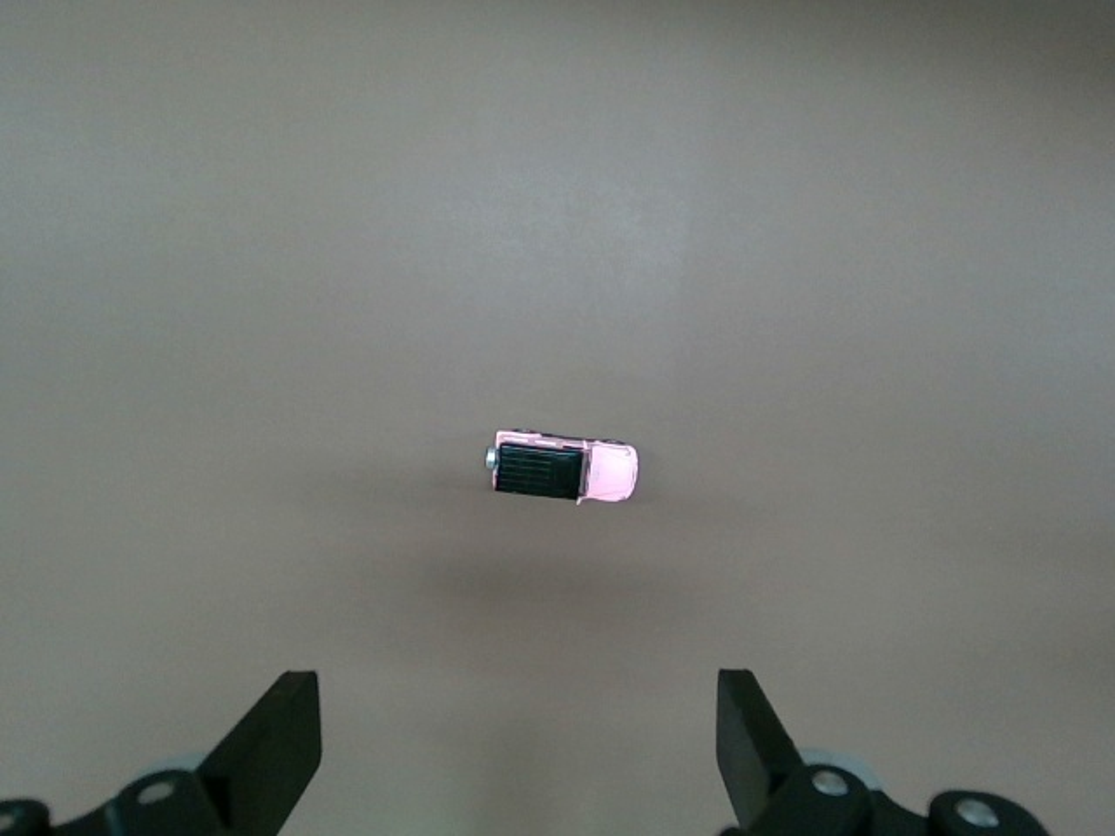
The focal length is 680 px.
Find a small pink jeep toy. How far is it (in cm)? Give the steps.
Pixel: (532, 462)
Edges: (486, 458), (636, 475)
Apparent size = √((636 - 486)² + (475 - 458)²) = 151 px
Real size ≈ 13.1 cm
Distance = focal length · real size / apparent size = 680 · 13.1 / 151 = 59.0 cm
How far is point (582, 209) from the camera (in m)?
0.581
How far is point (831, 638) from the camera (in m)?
0.637
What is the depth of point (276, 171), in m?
0.577
